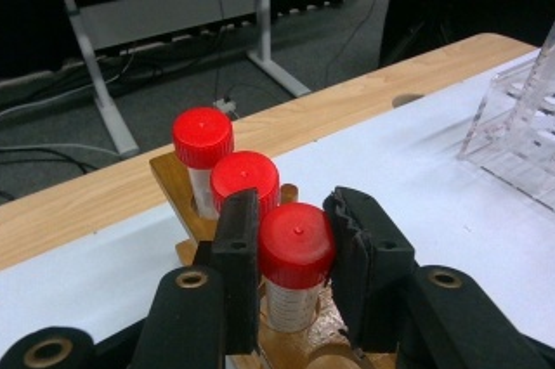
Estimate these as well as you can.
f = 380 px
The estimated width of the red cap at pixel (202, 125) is 2 centimeters.
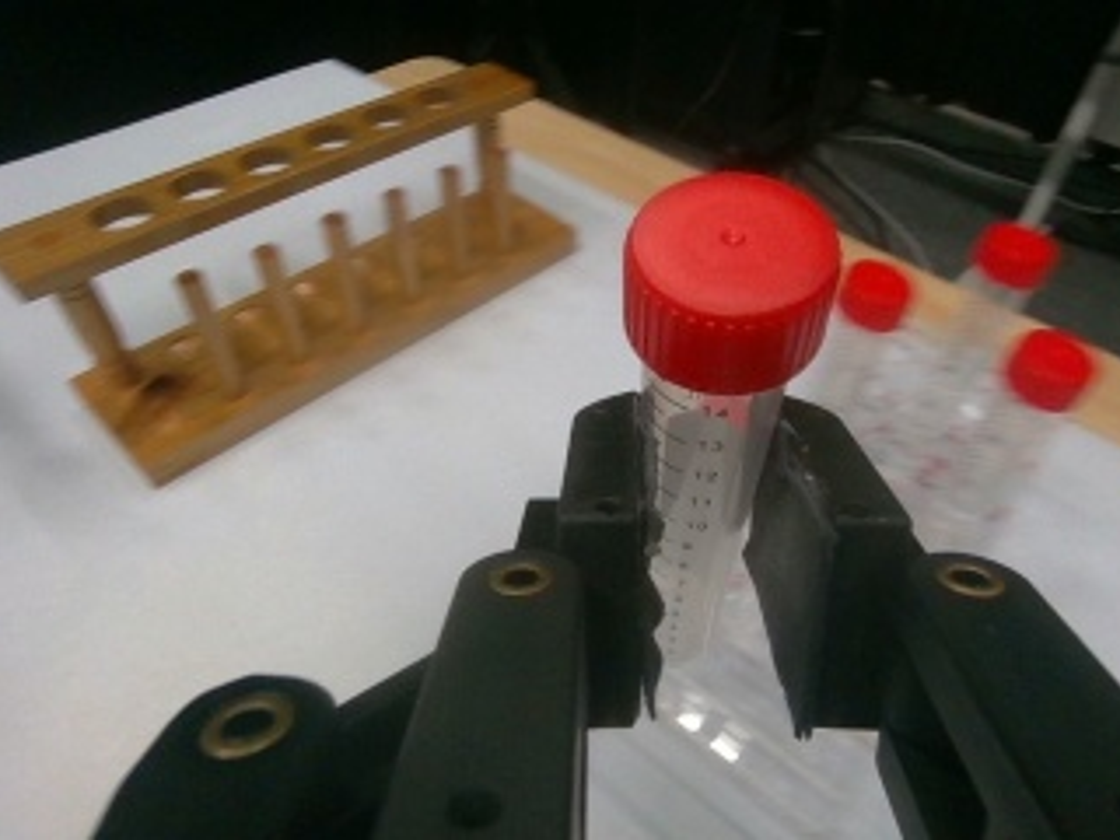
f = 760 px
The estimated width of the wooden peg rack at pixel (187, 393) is 11 centimeters.
